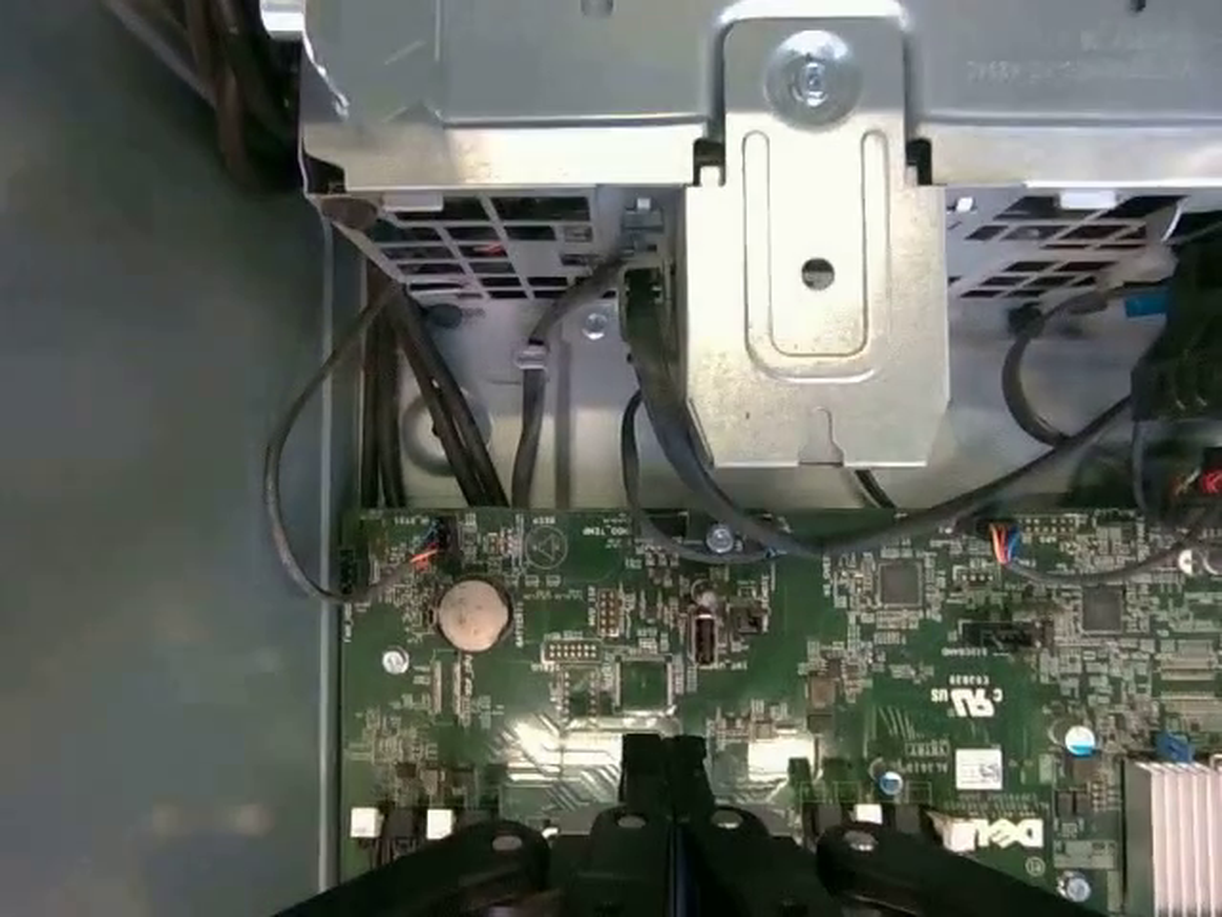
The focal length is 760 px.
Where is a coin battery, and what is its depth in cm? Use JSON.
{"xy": [472, 616], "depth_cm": 21.4}
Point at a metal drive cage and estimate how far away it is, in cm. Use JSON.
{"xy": [810, 249], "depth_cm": 13.9}
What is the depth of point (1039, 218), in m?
0.16
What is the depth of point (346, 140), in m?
0.14
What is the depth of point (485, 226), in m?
0.17
